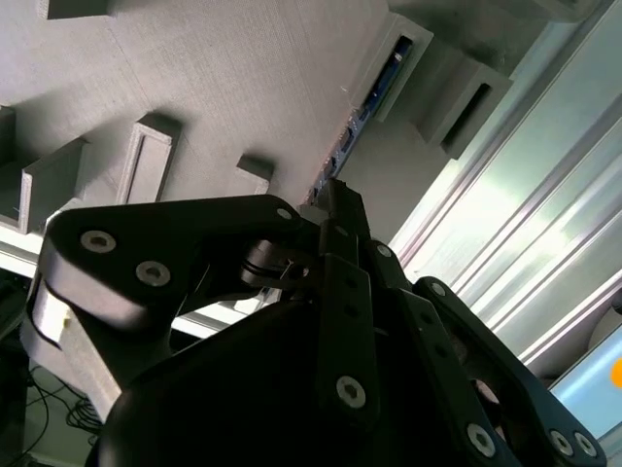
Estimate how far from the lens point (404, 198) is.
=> 7.7 inches
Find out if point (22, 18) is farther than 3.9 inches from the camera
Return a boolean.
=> True
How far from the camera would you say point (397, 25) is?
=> 5.2 inches
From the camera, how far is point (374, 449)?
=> 2.5 inches
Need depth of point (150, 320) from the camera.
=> 2.7 inches
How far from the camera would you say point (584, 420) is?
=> 9.5 inches
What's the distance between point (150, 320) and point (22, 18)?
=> 6.3 inches
